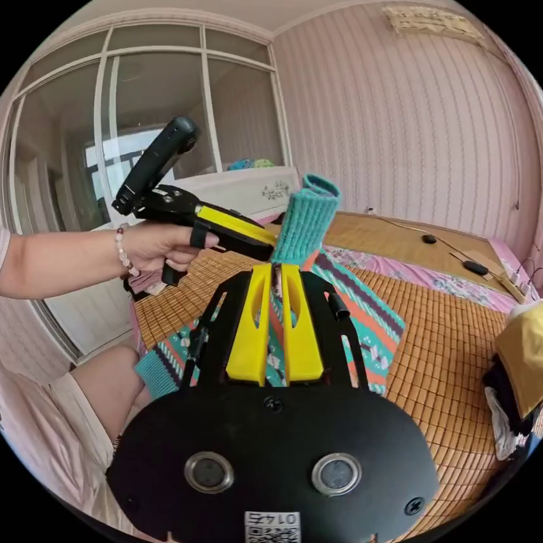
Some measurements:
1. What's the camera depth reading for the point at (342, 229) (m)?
1.30 m
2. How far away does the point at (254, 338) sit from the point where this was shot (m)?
0.07 m
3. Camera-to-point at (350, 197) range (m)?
1.72 m
